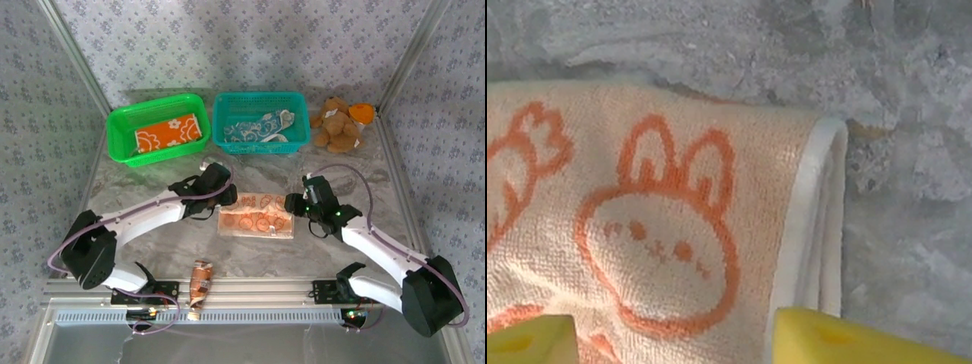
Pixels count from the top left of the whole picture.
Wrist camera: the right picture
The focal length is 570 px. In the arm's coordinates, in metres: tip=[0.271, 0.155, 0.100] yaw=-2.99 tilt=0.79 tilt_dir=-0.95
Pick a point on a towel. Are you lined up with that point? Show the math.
Towel: at (539, 198)
Going straight down, the gripper lands at: (777, 308)
Gap right in the picture ≈ -0.065 m
Gap up in the picture ≈ 0.032 m
Picture right, in the arm's axes = (cos(yaw), sin(yaw)) = (cos(-2.99), sin(-2.99)) = (-0.989, -0.151)
Picture up, in the arm's axes = (-sin(yaw), cos(yaw)) = (0.151, -0.989)
Move = gap right × picture right + gap up × picture up = -0.065 × (-0.989, -0.151) + 0.032 × (0.151, -0.989) = (0.069, -0.022) m
Target = tip + move = (0.271, 0.155) + (0.069, -0.022) = (0.340, 0.133) m
Length of the move = √(0.069² + (-0.022)²) = 0.072 m
Lined up (within 0.02 m)? 0.072 ≥ 0.02, so no
